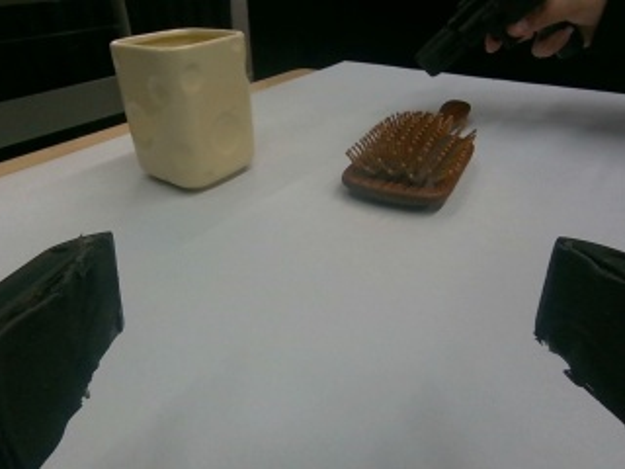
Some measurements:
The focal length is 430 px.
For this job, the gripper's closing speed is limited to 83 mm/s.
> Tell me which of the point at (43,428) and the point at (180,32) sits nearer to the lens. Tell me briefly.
The nearer one is the point at (43,428).
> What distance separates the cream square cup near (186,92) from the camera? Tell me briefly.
Somewhere near 29.3 cm.
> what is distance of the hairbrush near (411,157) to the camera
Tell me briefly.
Roughly 31.9 cm from the viewpoint.
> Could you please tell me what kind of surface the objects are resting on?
A smooth white tabletop
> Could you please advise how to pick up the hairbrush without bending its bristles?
Grip it by the handle
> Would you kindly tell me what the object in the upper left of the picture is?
It is a cream-coloured, squarish cup with round dimples on its sides.
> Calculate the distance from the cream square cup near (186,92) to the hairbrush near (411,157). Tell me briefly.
Estimated: 16.9 cm.
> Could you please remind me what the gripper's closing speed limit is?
83 mm/s
